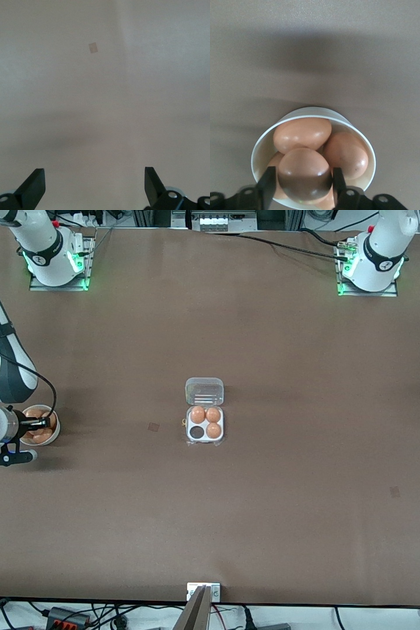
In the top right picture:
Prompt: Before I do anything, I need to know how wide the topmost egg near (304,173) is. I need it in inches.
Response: 1.7in.

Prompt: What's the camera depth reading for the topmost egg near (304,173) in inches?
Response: 5.3in.

